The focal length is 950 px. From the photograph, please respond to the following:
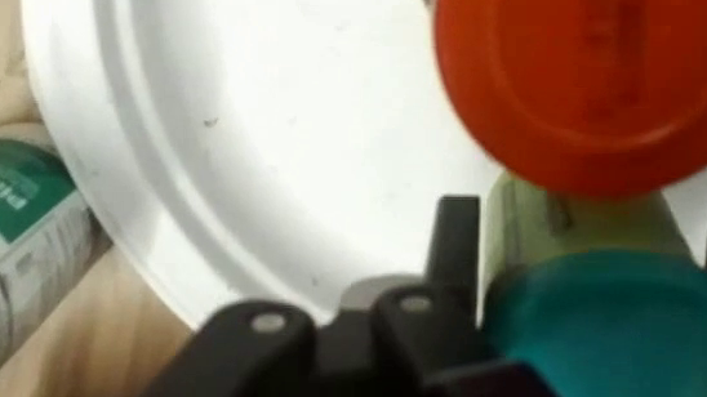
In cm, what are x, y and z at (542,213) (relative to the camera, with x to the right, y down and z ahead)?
(3.2, 0.2, 15.8)

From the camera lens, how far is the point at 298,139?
0.23 m

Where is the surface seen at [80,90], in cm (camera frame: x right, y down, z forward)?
(-6.0, -2.4, 21.4)

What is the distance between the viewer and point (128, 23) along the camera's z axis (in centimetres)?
21.3

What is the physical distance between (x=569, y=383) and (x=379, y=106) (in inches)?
4.07

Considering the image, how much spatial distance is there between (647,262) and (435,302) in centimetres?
3.5

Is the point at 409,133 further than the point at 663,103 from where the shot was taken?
Yes

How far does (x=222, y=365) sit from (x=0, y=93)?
0.15 metres

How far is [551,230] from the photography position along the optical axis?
0.497 ft

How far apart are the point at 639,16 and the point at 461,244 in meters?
0.05

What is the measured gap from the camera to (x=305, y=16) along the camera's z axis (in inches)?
8.66

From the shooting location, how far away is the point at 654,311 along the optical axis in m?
0.14

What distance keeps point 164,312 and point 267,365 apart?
14.8cm

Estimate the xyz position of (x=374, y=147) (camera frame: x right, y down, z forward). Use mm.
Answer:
(5, -13, 230)

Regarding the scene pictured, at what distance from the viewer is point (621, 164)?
114 millimetres

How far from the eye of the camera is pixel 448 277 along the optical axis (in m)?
0.13

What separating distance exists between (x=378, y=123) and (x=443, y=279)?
99 mm

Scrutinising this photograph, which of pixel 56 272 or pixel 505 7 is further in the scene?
pixel 56 272

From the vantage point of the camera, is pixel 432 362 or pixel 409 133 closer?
pixel 432 362

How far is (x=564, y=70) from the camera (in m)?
0.11

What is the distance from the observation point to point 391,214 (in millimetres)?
236
